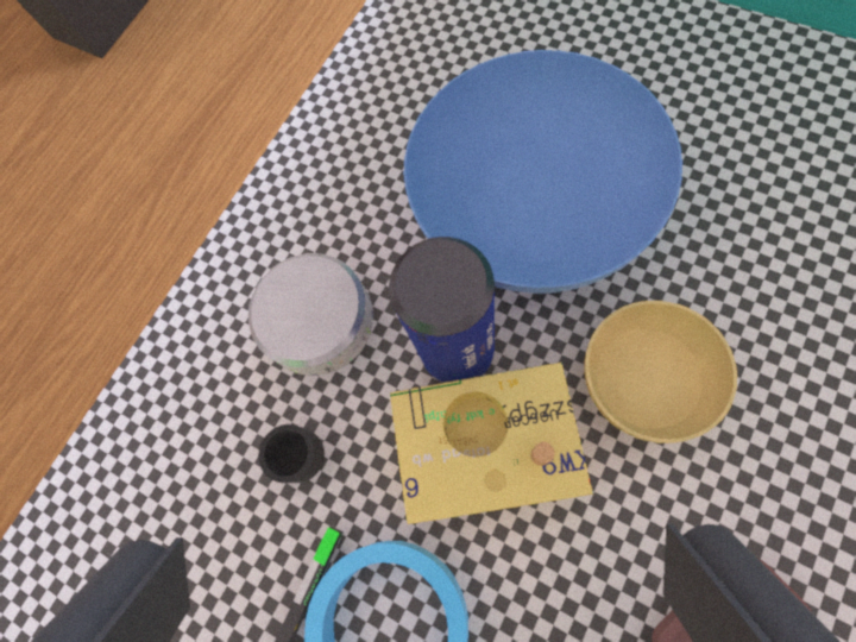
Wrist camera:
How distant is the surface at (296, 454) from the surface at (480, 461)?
13 cm.
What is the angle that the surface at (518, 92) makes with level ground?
55 deg.
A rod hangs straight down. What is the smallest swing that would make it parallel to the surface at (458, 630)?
90 deg.
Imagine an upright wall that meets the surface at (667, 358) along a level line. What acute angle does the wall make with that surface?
90 deg.
